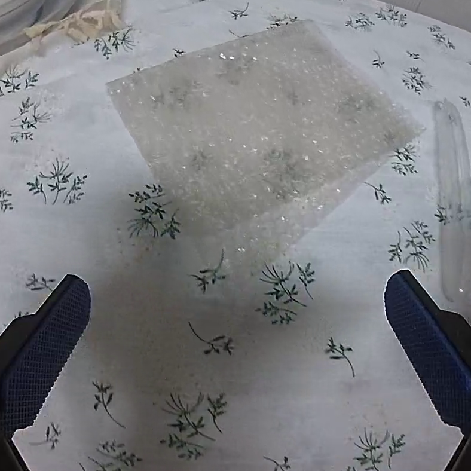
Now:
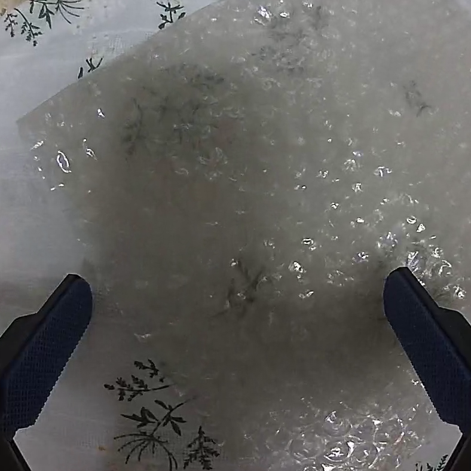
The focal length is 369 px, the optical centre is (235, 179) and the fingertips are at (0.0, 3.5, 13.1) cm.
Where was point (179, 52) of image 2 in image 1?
[181, 69]
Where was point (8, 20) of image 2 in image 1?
[96, 42]
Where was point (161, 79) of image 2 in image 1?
[171, 80]
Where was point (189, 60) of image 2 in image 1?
[185, 73]
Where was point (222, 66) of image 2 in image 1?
[200, 77]
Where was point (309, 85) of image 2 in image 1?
[240, 88]
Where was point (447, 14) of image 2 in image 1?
[321, 61]
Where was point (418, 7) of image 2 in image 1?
[303, 57]
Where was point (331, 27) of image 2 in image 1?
[255, 66]
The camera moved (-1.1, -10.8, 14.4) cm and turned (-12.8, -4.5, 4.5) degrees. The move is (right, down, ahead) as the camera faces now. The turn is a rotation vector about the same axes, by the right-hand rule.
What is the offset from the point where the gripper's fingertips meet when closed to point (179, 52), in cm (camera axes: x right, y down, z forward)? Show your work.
Match in image 1: (181, 69)
Lens distortion: small
Without the rotation = (181, 69) rotated by (12.8, 4.5, -4.5) degrees = (194, -23)
Disparity in y = -23 - 52 = -75 px
Pixels from centre = -23 - 179 = -202 px
Depth = (focal length * move down - pixels from centre * move ahead) / disparity = (369 * (-10.8) - (-202) * 14.4) / (-75) = (-3985.2 - (-2908.8)) / (-75) = -1076.4 / (-75) = 14.4 cm
Right of the camera ≈ -2.3 cm
Down from the camera ≈ -5.2 cm
From the fingertips = (right, down, depth) - fingertips = (-2.3, -5.2, 14.4) - (0.0, 3.5, 13.1) = (-2.3, -8.7, 1.3) cm
If I closed now, would that point be between the fingertips? no
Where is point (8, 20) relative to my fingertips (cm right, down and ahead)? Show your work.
Match in image 1: (96, 42)
Lens distortion: too large to triangulate
Depth ≈ 14.3 cm
Right of the camera ≈ -11.2 cm
Down from the camera ≈ -7.8 cm
From the fingertips = (right, down, depth) - fingertips = (-11.2, -7.8, 14.3) - (0.0, 3.5, 13.1) = (-11.2, -11.3, 1.2) cm
If I closed now, would that point be between the fingertips? no
